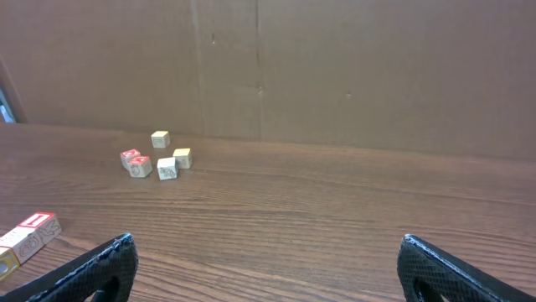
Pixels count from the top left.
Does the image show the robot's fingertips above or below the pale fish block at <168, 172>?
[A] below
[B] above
A
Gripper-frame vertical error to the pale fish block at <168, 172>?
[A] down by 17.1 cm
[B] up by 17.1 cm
A
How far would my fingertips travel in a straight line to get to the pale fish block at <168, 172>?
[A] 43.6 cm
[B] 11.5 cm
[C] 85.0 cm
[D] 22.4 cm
A
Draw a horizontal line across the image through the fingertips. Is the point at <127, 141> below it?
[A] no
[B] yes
A
